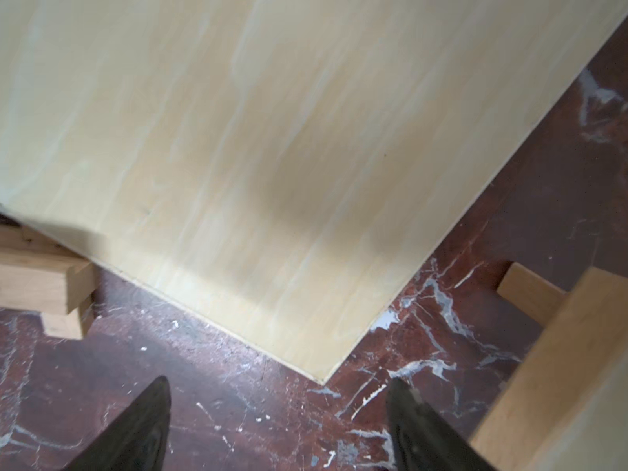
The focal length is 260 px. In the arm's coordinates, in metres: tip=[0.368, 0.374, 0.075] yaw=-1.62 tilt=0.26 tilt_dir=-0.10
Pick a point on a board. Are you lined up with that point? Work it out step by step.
Board: at (257, 151)
Spot straight below the gripper: (276, 319)
Gap right in the image ≈ -0.009 m
Gap up in the image ≈ 0.079 m
Image right, in the arm's axes = (cos(yaw), sin(yaw)) = (cos(-1.62), sin(-1.62)) = (-0.049, -0.999)
Image up, in the arm's axes = (-sin(yaw), cos(yaw)) = (0.999, -0.049)
Move = gap right · image right + gap up · image up = -0.009 · (-0.049, -0.999) + 0.079 · (0.999, -0.049) = (0.079, 0.005) m
Target = tip + move = (0.368, 0.374) + (0.079, 0.005) = (0.447, 0.379) m
Distance to move = √(0.079² + 0.005²) = 0.079 m
Lined up (within 0.02 m)? 0.079 ≥ 0.02, so no
